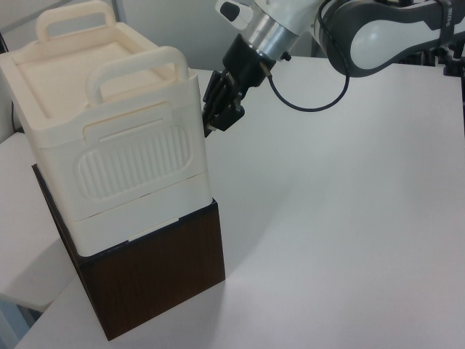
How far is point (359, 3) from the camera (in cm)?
60.7
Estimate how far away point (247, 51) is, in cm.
67.6
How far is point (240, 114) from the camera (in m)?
0.701
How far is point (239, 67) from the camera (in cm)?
68.7
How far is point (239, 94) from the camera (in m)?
0.708
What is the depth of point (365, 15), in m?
0.584
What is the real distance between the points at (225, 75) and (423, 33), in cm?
30.8
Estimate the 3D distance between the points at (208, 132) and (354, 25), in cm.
29.6
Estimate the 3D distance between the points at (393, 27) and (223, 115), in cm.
27.7
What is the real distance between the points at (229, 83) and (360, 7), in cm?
23.0
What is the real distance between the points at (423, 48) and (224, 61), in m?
0.295
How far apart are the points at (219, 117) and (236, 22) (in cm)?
14.6
